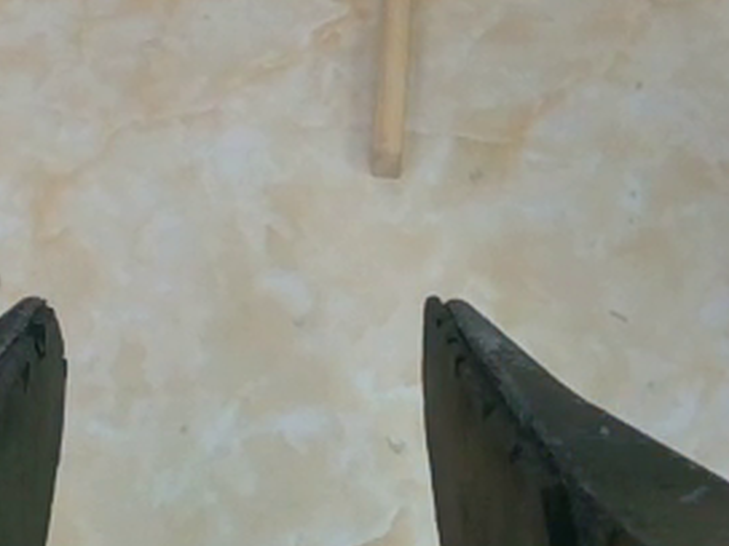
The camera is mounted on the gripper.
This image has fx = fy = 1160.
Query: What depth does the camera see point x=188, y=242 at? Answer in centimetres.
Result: 49.1 centimetres
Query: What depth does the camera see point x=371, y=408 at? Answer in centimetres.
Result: 46.7 centimetres
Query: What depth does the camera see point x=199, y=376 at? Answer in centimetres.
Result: 46.9 centimetres
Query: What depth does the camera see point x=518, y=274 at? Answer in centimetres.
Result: 49.0 centimetres
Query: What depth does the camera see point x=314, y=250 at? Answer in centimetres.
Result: 49.2 centimetres
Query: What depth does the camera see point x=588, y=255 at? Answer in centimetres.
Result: 49.4 centimetres
